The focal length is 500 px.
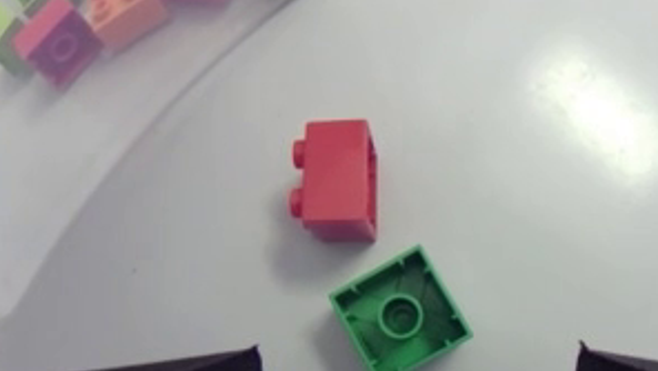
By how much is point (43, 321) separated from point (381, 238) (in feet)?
0.49

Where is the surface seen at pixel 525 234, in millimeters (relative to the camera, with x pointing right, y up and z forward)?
(67, -16, 162)

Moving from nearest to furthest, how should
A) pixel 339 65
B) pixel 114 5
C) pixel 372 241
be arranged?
pixel 114 5 < pixel 372 241 < pixel 339 65

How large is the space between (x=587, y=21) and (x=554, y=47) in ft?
0.07

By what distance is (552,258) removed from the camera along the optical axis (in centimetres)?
15.8

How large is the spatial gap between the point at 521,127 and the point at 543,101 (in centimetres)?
1.5

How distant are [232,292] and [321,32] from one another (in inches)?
4.23

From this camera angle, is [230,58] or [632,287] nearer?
[632,287]

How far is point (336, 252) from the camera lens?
0.566ft

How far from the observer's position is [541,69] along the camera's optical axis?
0.587 ft

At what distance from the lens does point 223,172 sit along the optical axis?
0.19m

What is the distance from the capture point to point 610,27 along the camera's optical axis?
179 millimetres

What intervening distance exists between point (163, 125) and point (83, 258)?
0.210ft

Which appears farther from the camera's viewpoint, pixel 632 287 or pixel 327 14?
pixel 327 14

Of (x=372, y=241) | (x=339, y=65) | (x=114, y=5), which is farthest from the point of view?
(x=339, y=65)

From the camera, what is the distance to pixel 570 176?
0.541 feet

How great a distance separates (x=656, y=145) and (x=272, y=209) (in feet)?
0.48

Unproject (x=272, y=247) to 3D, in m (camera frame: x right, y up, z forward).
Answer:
(-0.020, -0.022, 0.177)

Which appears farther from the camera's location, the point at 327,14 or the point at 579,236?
the point at 327,14

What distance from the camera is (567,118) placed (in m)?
0.17

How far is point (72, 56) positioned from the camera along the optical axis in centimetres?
14.1

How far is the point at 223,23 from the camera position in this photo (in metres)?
0.19

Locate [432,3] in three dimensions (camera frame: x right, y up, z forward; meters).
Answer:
(0.040, 0.076, 0.196)
